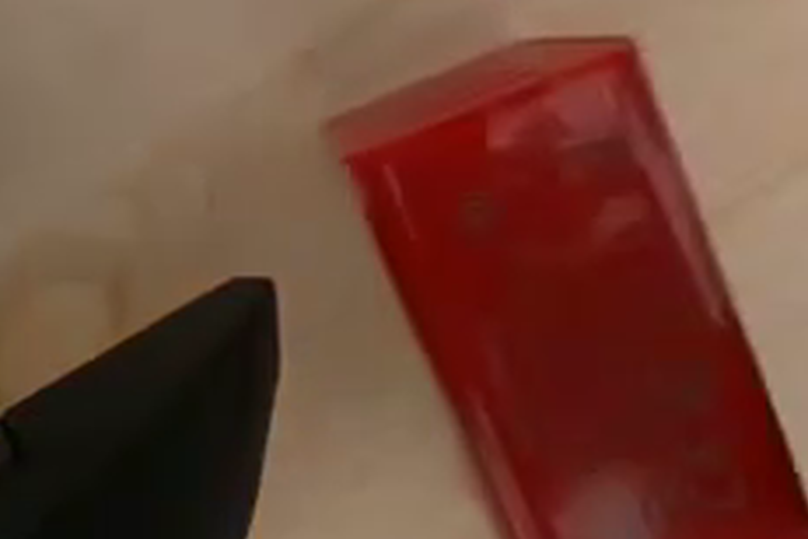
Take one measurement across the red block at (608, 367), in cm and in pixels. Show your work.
Real span ≈ 2.5 cm
Edge pixels: (461, 429), (736, 314)
Span in the image = √((736 - 461)² + (429 - 314)²) = 298 px
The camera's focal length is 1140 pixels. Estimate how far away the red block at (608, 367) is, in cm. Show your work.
Depth = focal length × real span / span in the image = 1140 × 2.5 / 298 = 9.6 cm
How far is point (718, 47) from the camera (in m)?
0.139
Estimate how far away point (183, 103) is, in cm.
13.0
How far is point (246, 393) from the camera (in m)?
0.095
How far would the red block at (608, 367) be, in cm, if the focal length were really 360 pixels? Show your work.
Depth = focal length × real span / span in the image = 360 × 2.5 / 298 = 3.0 cm
